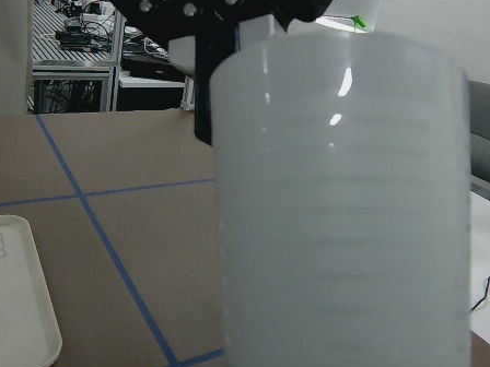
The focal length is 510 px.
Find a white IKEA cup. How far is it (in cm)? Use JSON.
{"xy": [340, 127], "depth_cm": 11.0}
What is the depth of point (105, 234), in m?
0.772
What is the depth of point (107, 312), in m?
0.618
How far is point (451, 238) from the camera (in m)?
0.116
